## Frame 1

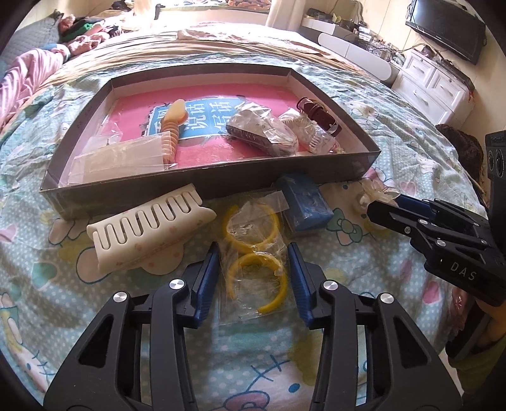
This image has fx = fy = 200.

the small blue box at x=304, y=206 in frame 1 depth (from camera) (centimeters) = 12.4
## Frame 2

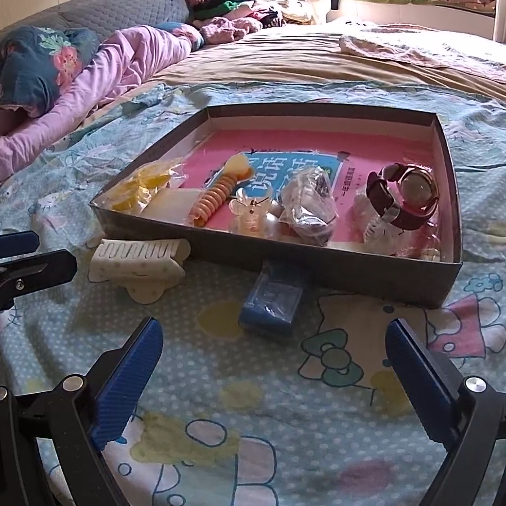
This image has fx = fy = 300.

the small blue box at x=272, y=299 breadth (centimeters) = 2.8
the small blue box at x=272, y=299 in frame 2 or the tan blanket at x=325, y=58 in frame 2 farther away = tan blanket
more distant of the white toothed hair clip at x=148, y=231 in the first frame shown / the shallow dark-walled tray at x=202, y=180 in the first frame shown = shallow dark-walled tray
